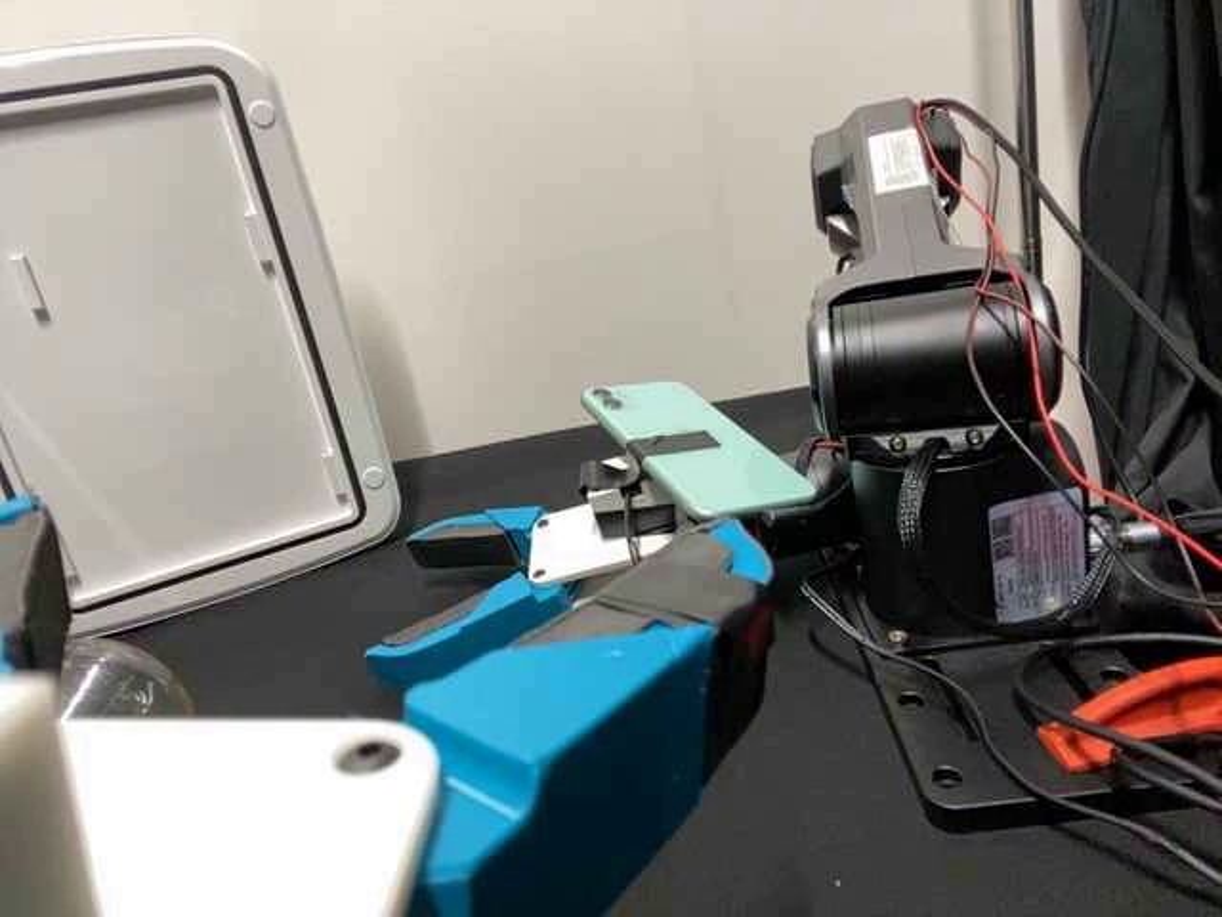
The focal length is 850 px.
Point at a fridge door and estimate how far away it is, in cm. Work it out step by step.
Location: (172, 323)
Endpoints: (70, 47), (237, 593)
Span in pixels = √((237 - 70)² + (593 - 47)²) = 571 px
True span ≈ 35.2 cm
Depth = focal length × true span / span in pixels = 850 × 35.2 / 571 = 52.4 cm
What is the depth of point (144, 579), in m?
0.585
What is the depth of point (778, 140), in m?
0.720
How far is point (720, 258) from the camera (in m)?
0.752
